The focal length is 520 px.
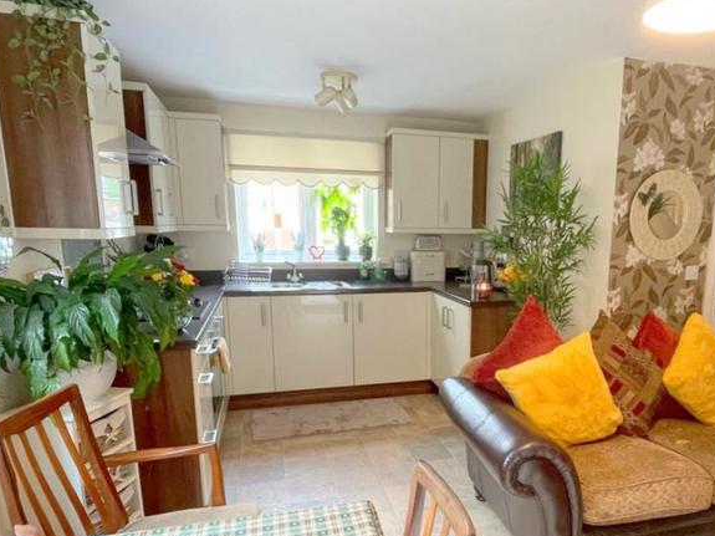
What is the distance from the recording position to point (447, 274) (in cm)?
478

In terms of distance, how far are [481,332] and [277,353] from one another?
62.7 inches

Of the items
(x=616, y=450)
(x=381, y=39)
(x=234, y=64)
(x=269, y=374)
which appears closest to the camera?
(x=616, y=450)

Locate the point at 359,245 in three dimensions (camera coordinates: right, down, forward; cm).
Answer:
(7, -17, 482)

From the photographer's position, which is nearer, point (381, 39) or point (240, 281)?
point (381, 39)

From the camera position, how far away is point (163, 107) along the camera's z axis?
4.12 meters

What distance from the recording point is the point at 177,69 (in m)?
3.65

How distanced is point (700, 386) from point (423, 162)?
2.87 m

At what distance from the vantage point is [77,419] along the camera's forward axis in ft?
5.41

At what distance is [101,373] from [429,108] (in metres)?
3.28

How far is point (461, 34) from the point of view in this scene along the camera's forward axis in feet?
8.83

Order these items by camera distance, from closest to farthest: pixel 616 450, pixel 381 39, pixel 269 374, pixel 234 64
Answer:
pixel 616 450, pixel 381 39, pixel 234 64, pixel 269 374

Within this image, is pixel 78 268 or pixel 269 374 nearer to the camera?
pixel 78 268

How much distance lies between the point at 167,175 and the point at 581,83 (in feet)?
9.45

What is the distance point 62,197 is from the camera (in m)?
2.35

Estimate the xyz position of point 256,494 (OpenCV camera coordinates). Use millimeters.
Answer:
(-515, 1212, 2731)

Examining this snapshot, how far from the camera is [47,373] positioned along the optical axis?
1.87m

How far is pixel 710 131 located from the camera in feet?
9.63

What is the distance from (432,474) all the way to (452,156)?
3.82 meters

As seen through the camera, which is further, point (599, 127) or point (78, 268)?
point (599, 127)

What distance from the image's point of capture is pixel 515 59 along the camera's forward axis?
302 cm

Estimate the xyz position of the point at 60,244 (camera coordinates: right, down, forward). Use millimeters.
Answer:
(-1361, -77, 2758)

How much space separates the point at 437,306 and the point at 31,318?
2.87 m
